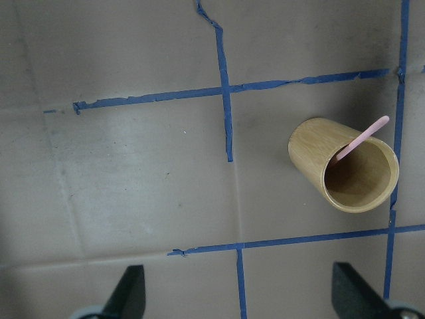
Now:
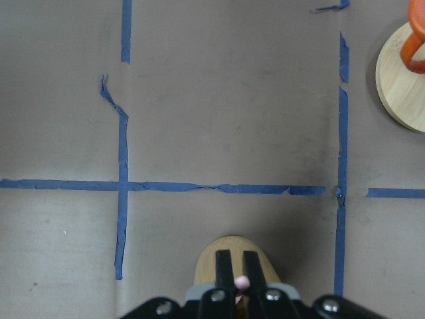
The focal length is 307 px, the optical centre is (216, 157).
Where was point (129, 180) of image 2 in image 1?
[230, 84]
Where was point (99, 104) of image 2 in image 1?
[196, 21]
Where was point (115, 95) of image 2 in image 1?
[209, 11]
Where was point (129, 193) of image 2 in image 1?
[231, 95]
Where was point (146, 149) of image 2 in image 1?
[240, 56]
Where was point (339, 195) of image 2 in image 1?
[400, 73]
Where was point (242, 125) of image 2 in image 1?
[319, 24]
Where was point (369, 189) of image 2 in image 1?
[424, 66]
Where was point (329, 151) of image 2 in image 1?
[393, 38]
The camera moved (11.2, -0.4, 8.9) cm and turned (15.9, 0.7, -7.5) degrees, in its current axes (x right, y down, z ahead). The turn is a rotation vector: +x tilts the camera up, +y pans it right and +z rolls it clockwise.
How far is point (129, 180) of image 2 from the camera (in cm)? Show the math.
Match in image 1: (230, 84)
Lens distortion: small
Without the rotation = (230, 84) rotated by (-15.9, -0.7, 7.5) degrees = (230, 172)
Disparity in x = 230 - 129 = 101 px
Pixels from centre = 230 - 216 = 14 px
Depth = (focal length × move right - pixels from centre × move ahead) / disparity = (307 × 11.2 - 14 × 8.9) / 101 = (3438.4 - 124.6) / 101 = 3313.8 / 101 = 32.8 cm
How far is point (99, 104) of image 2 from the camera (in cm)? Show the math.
Match in image 1: (196, 21)
Lens distortion: small
Without the rotation = (196, 21) rotated by (-15.9, -0.7, 7.5) degrees = (205, 112)
Disparity in x = 205 - 99 = 106 px
Pixels from centre = 205 - 216 = -11 px
Depth = (focal length × move right - pixels from centre × move ahead) / disparity = (307 × 11.2 - (-11) × 8.9) / 106 = (3438.4 - (-97.9)) / 106 = 3536.3 / 106 = 33.4 cm
